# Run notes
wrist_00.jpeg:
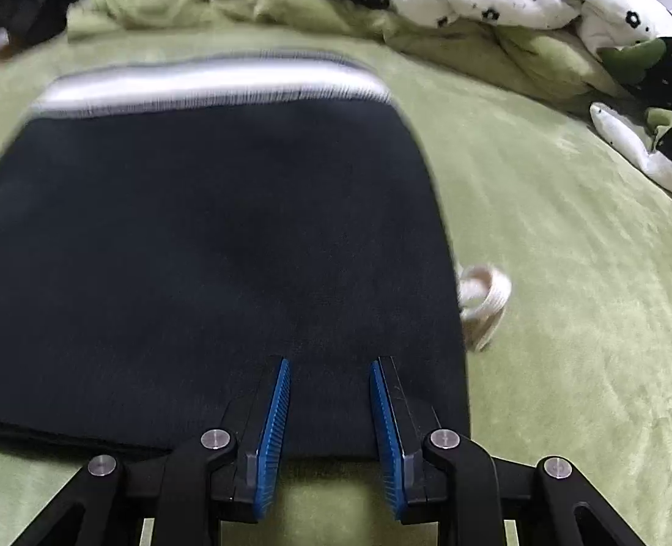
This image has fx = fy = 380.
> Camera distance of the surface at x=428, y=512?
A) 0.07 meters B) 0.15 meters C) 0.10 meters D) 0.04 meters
A
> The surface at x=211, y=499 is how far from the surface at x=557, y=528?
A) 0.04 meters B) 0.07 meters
B
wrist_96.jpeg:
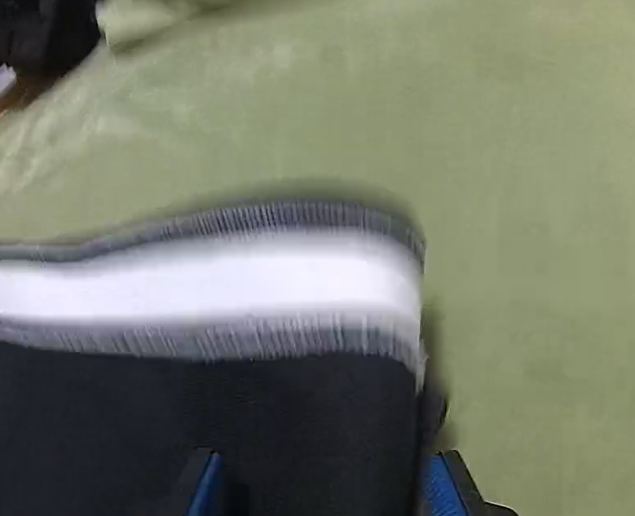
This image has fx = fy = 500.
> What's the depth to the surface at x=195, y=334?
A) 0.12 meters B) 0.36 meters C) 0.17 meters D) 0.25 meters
C
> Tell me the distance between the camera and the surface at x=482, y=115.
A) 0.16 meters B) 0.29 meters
B
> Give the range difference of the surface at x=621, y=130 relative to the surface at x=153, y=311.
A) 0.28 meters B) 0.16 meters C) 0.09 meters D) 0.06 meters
D
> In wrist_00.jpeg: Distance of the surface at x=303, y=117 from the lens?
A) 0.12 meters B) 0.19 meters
B
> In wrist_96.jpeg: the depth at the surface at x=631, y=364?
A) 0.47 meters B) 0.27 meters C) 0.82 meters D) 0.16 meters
D
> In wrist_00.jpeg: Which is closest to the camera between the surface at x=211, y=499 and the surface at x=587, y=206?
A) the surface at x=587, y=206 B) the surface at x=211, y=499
B
